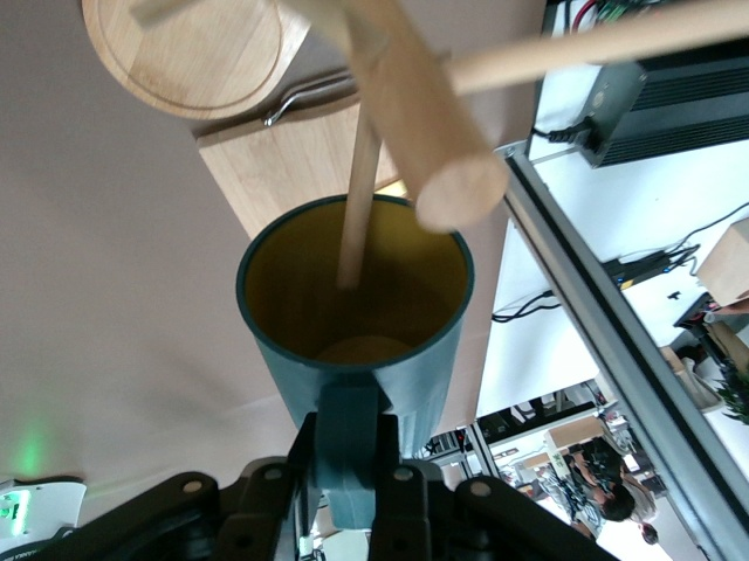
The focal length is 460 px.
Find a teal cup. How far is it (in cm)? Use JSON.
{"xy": [363, 353], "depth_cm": 21.8}
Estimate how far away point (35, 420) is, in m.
0.709
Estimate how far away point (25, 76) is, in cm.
32.0
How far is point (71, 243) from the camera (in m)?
0.450
